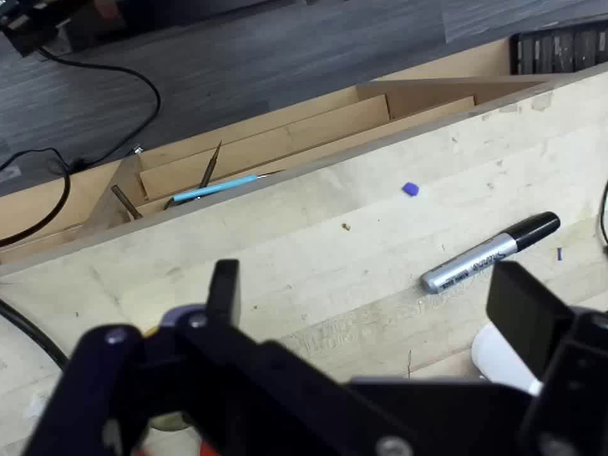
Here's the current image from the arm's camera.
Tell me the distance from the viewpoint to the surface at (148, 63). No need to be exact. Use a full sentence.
Relative to the camera, the surface at (148, 63) sits at a depth of 1.13 m.
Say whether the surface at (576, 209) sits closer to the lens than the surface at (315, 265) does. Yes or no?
no
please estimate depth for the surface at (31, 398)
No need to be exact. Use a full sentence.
The surface at (31, 398) has a depth from the camera of 0.37 m.
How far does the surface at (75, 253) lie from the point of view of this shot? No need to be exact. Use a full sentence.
From the lens, the surface at (75, 253) is about 0.35 m away.
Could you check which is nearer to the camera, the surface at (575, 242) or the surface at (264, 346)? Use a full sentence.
Comparing the surface at (575, 242) and the surface at (264, 346), the smaller distance from the camera belongs to the surface at (264, 346).
